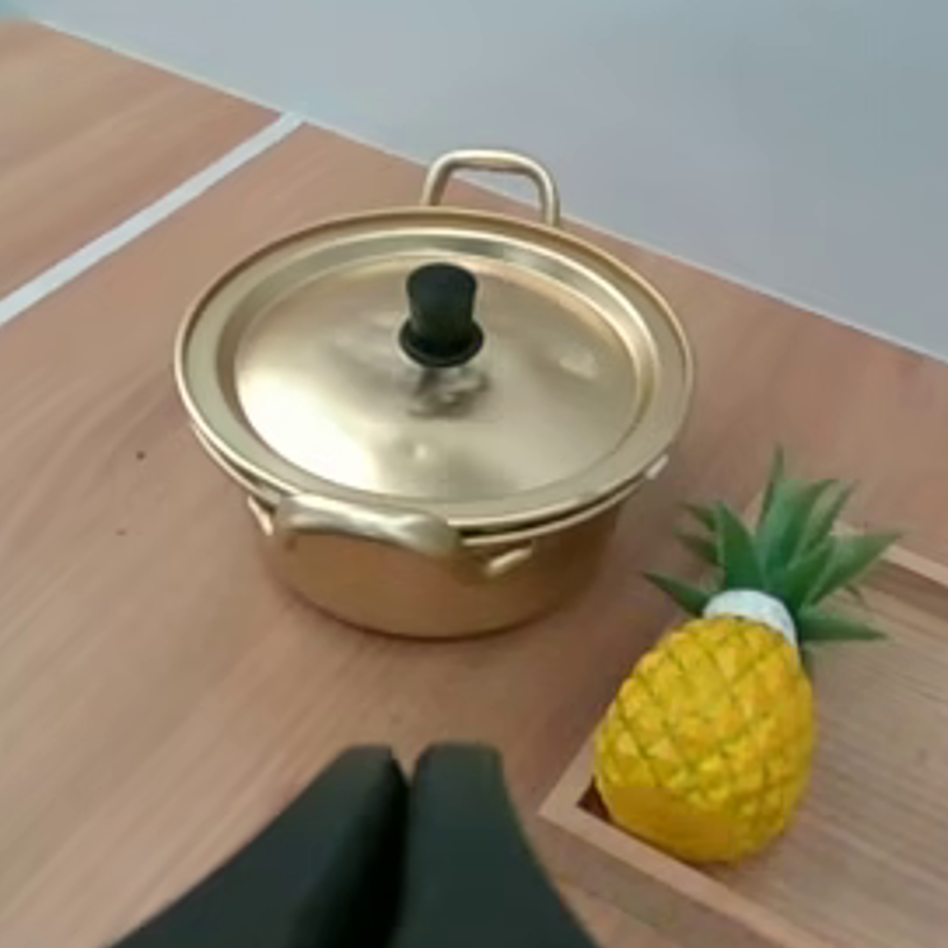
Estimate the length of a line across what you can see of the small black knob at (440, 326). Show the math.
Actual span ~ 3.4 cm
Edge pixels: (440, 264), (440, 369)
Apparent span = 369 - 264 = 105 px
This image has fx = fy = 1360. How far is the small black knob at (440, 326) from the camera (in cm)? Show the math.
Depth = focal length * actual span / apparent span = 1360 * 3.4 / 105 = 44.0 cm
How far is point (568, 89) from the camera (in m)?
0.613
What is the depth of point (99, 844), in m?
0.386
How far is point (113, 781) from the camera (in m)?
0.401
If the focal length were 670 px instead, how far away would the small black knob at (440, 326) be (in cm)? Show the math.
Depth = focal length * actual span / apparent span = 670 * 3.4 / 105 = 21.7 cm
